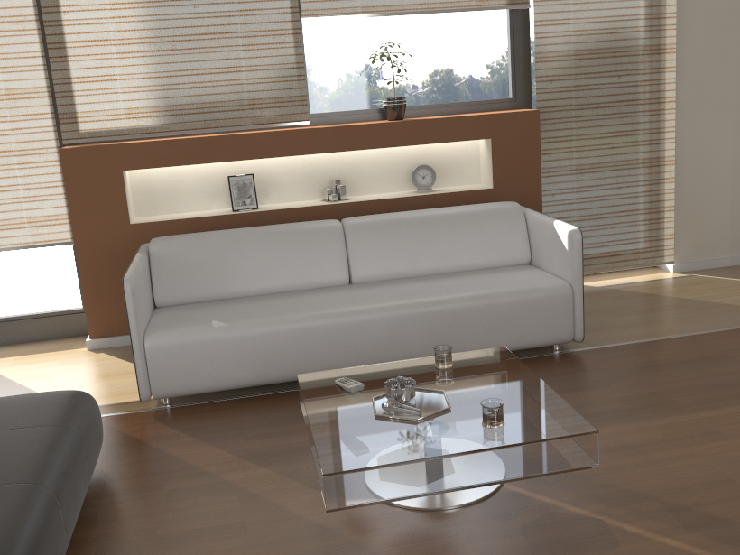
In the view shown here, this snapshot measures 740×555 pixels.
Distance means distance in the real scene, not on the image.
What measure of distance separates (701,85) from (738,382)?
2496 millimetres

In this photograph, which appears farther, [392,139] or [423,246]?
[392,139]

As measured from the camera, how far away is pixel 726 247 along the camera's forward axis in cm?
560

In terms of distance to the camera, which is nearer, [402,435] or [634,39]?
[402,435]

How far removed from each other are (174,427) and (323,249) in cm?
128

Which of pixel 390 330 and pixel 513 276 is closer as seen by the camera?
pixel 390 330

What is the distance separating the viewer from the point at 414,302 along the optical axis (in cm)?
393

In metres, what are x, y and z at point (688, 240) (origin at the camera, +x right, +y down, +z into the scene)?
(2.22, -0.26, 5.53)

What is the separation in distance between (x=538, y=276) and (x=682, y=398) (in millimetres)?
1035

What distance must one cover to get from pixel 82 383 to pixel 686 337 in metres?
3.23

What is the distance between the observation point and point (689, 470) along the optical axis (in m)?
2.88

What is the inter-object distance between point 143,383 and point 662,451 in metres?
2.30

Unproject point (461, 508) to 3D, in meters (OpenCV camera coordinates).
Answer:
(0.32, 0.79, 2.76)

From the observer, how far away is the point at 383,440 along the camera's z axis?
8.63ft

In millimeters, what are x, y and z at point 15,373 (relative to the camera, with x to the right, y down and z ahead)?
(-1983, 535, 4541)

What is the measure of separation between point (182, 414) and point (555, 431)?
6.19ft

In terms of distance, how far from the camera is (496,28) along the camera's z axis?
5221mm

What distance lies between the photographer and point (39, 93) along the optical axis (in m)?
4.58

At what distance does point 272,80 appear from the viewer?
4788 millimetres

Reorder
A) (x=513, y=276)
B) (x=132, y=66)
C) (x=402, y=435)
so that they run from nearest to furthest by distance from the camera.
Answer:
1. (x=402, y=435)
2. (x=513, y=276)
3. (x=132, y=66)

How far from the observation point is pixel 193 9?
462 centimetres

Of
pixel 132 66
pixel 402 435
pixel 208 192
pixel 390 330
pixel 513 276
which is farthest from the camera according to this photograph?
pixel 208 192

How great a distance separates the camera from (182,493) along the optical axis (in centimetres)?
302
